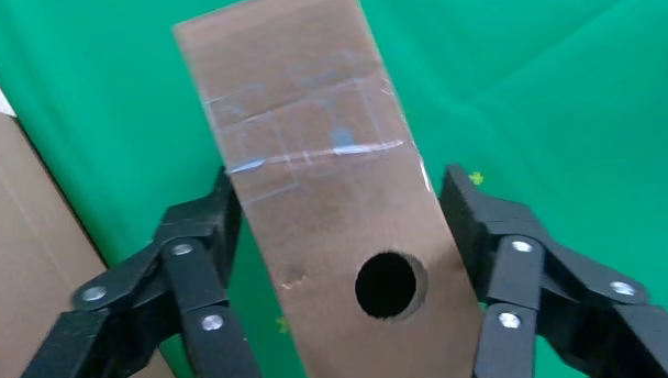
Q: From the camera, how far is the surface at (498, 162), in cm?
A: 37.7 centimetres
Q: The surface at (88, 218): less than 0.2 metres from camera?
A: no
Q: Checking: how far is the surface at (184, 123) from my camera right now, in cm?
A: 34.7 centimetres
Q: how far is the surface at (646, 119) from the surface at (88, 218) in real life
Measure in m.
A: 0.437 metres
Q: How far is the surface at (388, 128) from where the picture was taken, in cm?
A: 14.3 centimetres
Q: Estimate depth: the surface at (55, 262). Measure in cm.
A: 27.3 centimetres
